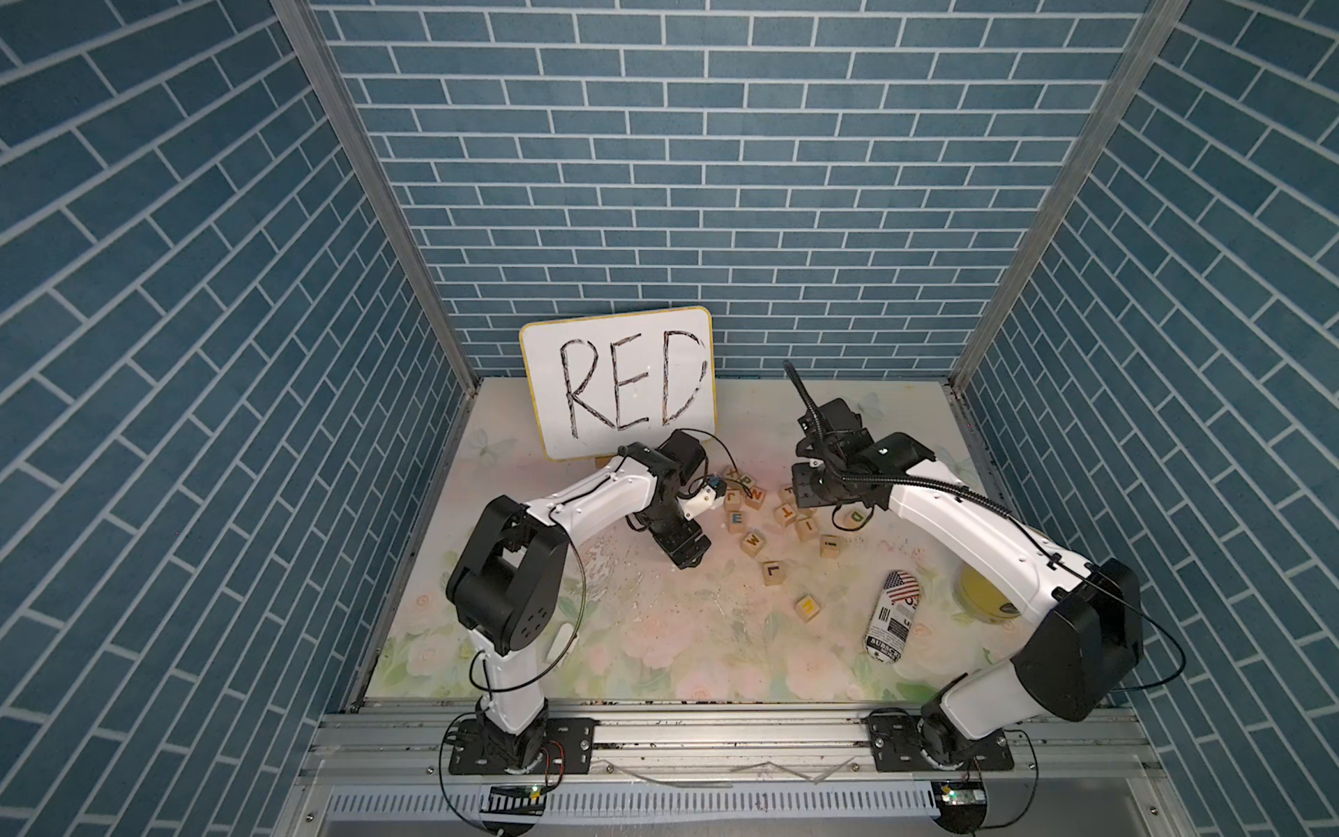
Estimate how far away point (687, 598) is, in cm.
89.9
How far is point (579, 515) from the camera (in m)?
0.54
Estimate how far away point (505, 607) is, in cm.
48.8
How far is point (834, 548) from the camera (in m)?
0.94
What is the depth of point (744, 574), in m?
0.93
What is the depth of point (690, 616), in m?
0.88
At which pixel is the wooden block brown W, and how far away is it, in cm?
(752, 542), 93.7 cm
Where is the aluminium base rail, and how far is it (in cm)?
(656, 768), 74.4 cm
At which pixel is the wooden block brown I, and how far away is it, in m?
(806, 528), 0.960 m
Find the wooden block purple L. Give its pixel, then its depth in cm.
(773, 572), 89.7 cm
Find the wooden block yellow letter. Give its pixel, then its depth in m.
(806, 608), 0.858 m
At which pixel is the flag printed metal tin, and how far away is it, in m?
(901, 593), 0.876 m
